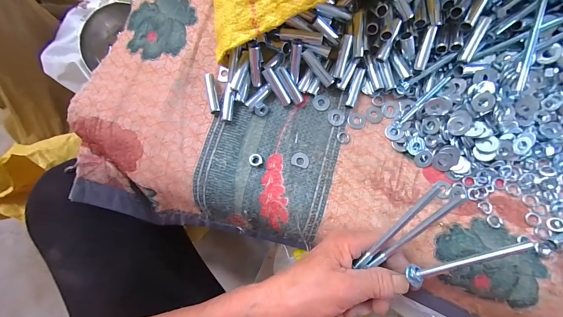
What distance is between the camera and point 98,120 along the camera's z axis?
26.8 centimetres

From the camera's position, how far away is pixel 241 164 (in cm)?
26.4

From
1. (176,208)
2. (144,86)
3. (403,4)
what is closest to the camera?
(403,4)

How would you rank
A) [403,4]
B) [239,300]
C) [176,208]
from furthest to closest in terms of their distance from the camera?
[176,208] > [403,4] > [239,300]

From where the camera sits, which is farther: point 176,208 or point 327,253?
point 176,208

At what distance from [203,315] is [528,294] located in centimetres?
29.7

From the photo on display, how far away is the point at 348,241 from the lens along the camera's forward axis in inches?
8.50

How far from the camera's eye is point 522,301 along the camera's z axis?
0.765ft

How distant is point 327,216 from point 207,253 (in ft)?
1.873

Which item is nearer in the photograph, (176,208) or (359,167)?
(359,167)

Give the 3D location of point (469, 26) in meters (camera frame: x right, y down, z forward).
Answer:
(0.180, -0.126, 0.239)

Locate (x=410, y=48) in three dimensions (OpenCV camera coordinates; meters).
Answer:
(0.129, -0.110, 0.249)

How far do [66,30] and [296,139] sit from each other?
20.93 inches

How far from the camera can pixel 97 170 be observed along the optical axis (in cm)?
27.0

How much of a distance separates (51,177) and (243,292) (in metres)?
0.230

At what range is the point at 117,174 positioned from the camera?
0.931ft

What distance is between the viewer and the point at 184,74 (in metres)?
0.274

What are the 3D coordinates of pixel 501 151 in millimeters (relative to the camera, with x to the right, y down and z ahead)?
(221, -7, 251)

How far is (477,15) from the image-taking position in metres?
0.236

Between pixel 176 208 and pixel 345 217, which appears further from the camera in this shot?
pixel 176 208

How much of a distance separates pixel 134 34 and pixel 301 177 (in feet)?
0.862

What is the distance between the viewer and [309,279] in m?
0.204

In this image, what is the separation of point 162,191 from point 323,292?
20.0cm
